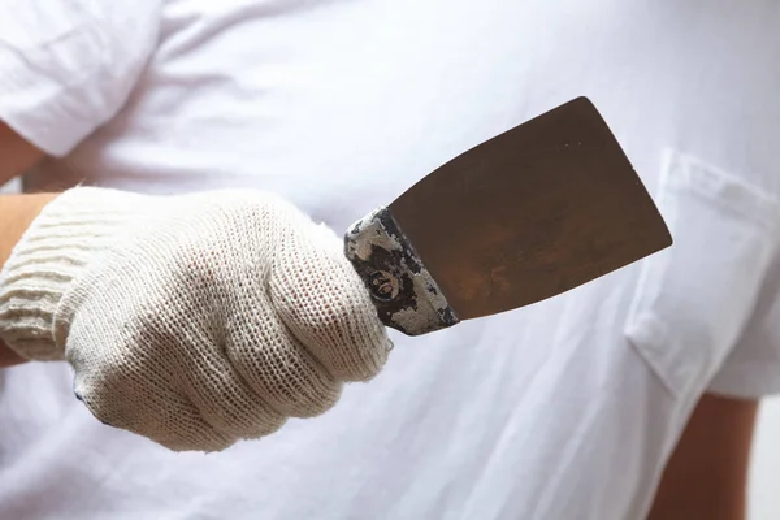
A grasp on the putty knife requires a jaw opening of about 59 mm.
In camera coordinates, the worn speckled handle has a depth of 429 mm.
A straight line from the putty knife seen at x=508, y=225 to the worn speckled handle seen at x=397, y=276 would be 45 mm long.
